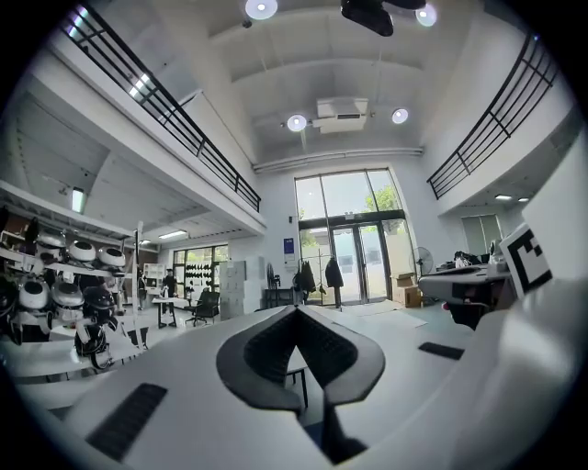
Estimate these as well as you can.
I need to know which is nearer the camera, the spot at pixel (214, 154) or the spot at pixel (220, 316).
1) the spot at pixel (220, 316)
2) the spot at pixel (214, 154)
2)
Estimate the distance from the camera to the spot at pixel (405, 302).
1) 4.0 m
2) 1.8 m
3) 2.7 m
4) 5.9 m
3)
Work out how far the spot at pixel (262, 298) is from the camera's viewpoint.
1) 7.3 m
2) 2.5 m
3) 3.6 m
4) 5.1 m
3)
